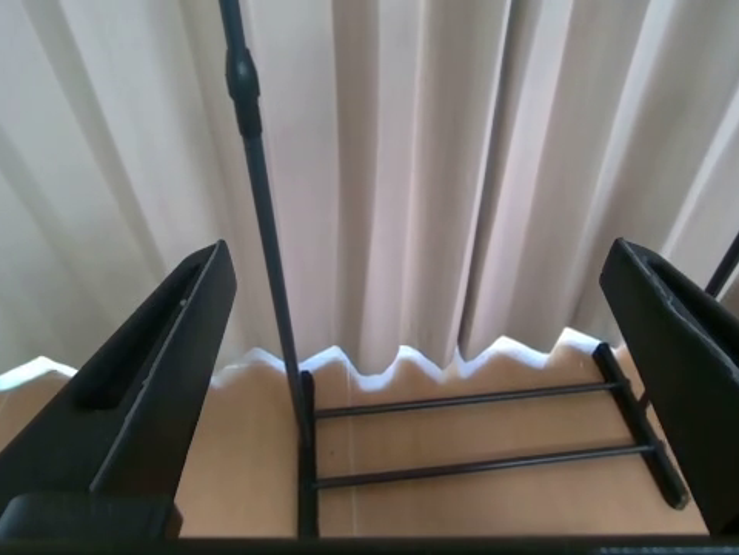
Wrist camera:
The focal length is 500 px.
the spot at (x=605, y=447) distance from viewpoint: 112.2 cm.
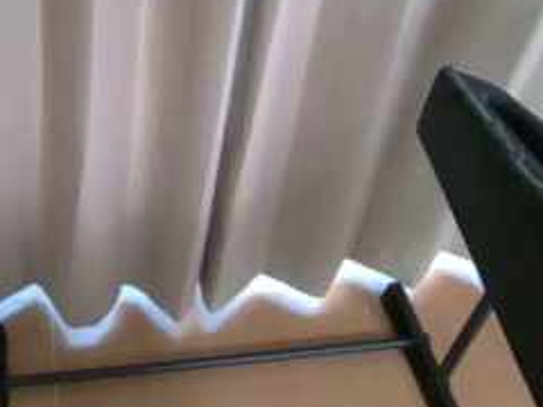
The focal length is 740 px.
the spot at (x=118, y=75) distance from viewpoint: 101.7 cm.
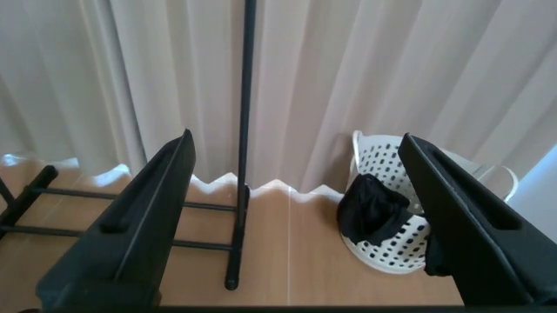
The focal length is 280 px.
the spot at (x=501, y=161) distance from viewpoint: 102.5 cm.
